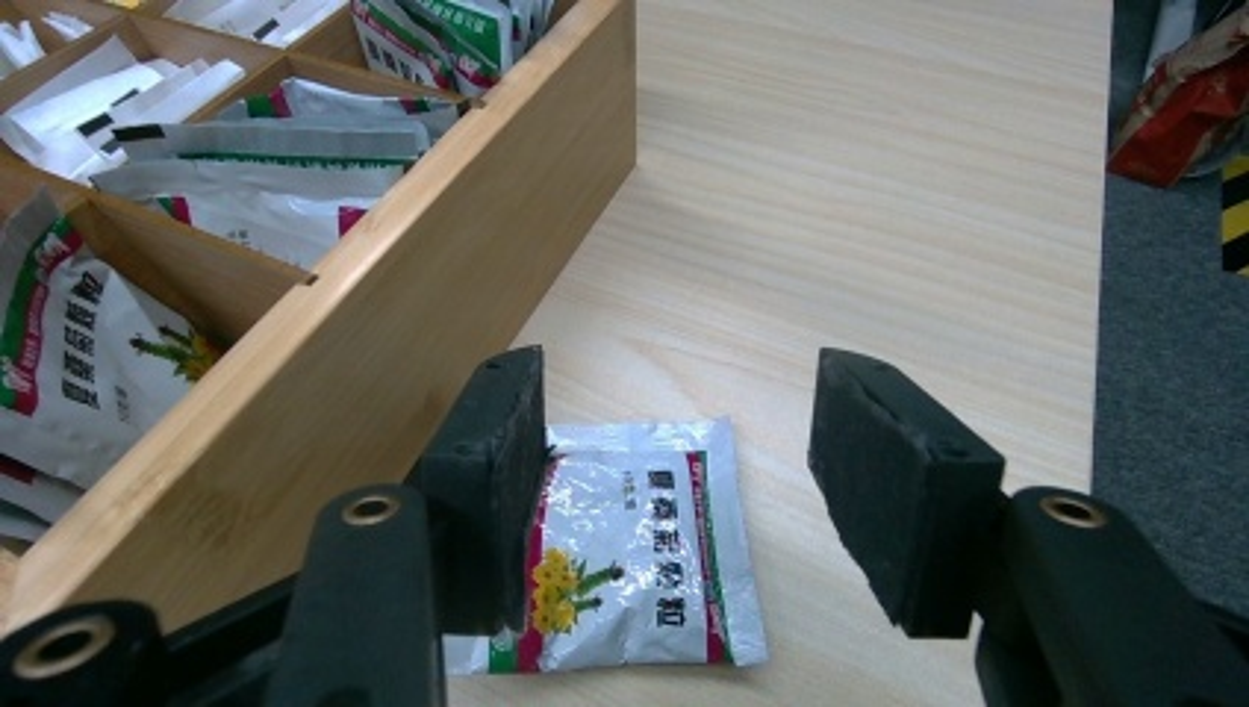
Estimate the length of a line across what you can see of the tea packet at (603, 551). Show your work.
Actual size: about 6.7 cm
Edges: (599, 429), (607, 664)
Apparent size = sqrt((607 - 599)^2 + (664 - 429)^2) = 235 px
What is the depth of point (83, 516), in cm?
10.7
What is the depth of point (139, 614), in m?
0.06
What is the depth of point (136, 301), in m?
0.17
